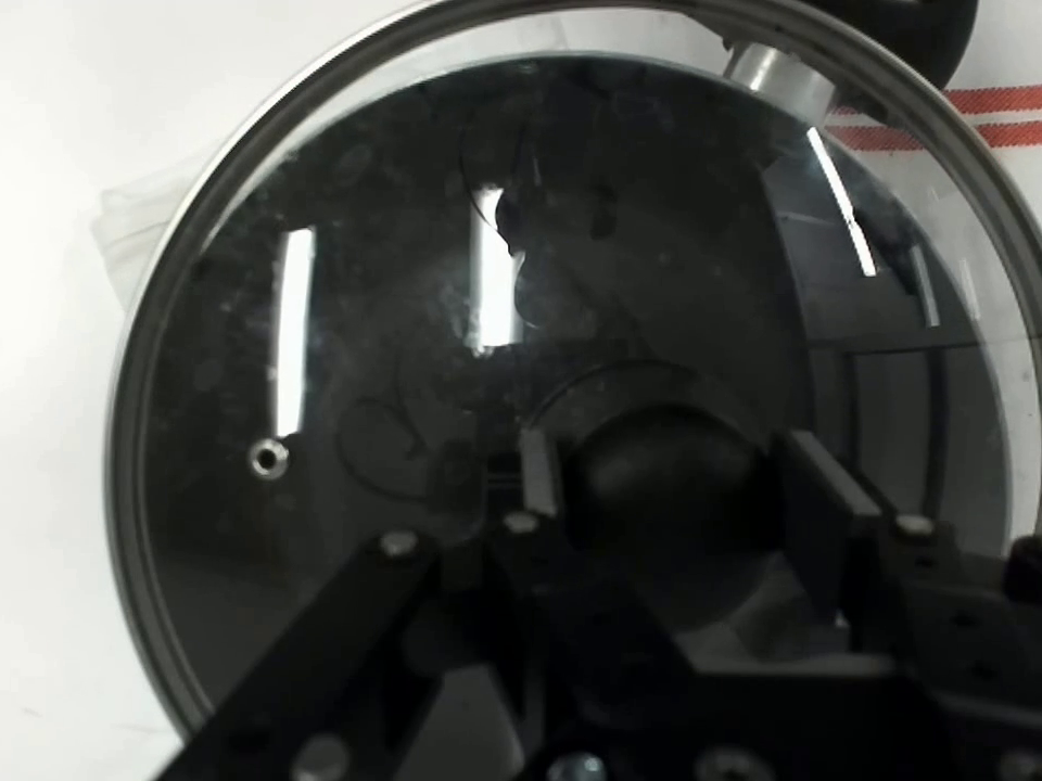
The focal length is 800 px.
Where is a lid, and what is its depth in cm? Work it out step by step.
Position in the image: (545, 223)
Endpoints: (114, 401), (1034, 227)
Apparent size = sqrt((1034 - 114)^2 + (401 - 227)^2) = 936 px
Actual size ≈ 24.9 cm
Distance = focal length * actual size / apparent size = 800 * 24.9 / 936 = 21.3 cm
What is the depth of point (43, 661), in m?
0.331
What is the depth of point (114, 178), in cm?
32.3
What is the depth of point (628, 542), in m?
0.162
